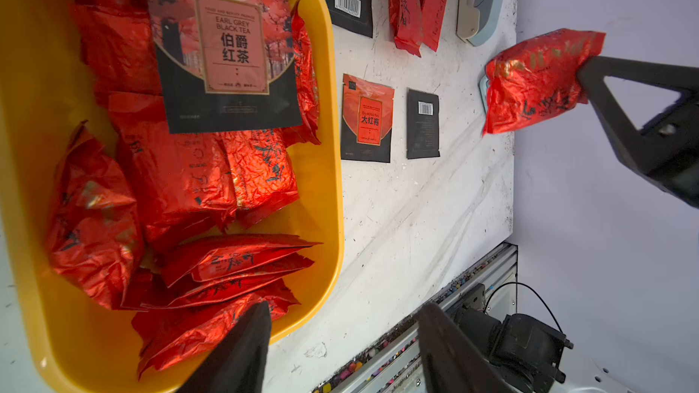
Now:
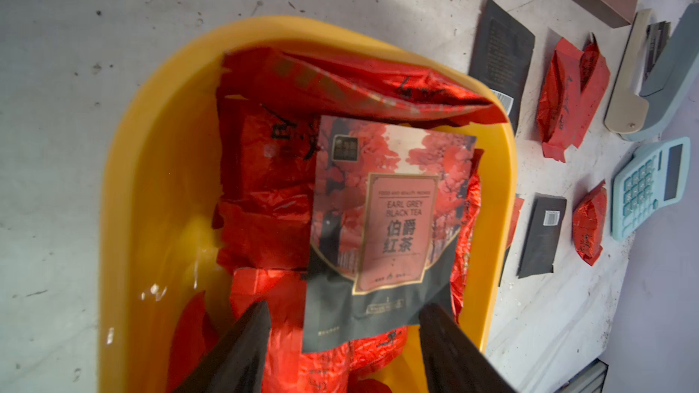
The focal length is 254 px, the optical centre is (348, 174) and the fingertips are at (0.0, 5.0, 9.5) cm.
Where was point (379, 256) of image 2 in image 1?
[221, 62]
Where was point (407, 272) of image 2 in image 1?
[253, 83]
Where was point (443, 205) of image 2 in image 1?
[271, 33]
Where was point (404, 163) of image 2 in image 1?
out of view
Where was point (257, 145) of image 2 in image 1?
out of view
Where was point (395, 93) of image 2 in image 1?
out of view
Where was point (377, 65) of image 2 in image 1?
out of view
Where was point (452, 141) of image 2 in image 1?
out of view
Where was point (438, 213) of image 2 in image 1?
[269, 39]
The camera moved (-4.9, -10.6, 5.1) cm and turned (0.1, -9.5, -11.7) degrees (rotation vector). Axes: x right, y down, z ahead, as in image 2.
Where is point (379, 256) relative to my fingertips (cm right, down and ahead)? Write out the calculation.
Same point in image 1: (221, 62)
Lens distortion: small
Without the rotation = (221, 62) rotated by (-0.1, 9.5, 11.7) degrees = (293, 51)
Disparity in y = 51 - 256 = -205 px
Pixels from centre = 51 - 174 = -123 px
Depth = (focal length * move down - pixels from centre * move ahead) / disparity = (254 * (-10.6) - (-123) * 5.1) / (-205) = (-2692.4 - (-627.3)) / (-205) = -2065.1 / (-205) = 10.1 cm
Right of the camera: about 1.2 cm
Down from the camera: about 3.0 cm
From the fingertips = (right, down, depth) - fingertips = (1.2, 3.0, 10.1) - (0.0, 5.0, 9.5) = (1.2, -2.0, 0.6) cm
Between the fingers? maybe
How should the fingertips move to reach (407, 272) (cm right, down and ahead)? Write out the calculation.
Same point in image 1: (253, 83)
Lens distortion: small
Without the rotation = (253, 83) rotated by (-0.1, 9.5, 11.7) degrees = (318, 75)
Disparity in y = 75 - 272 = -197 px
Pixels from centre = 75 - 174 = -99 px
Depth = (focal length * move down - pixels from centre * move ahead) / disparity = (254 * (-10.6) - (-99) * 5.1) / (-197) = (-2692.4 - (-504.9)) / (-197) = -2187.5 / (-197) = 11.1 cm
Right of the camera: about 2.6 cm
Down from the camera: about 4.0 cm
From the fingertips = (right, down, depth) - fingertips = (2.6, 4.0, 11.1) - (0.0, 5.0, 9.5) = (2.6, -1.0, 1.6) cm
Between the fingers? no
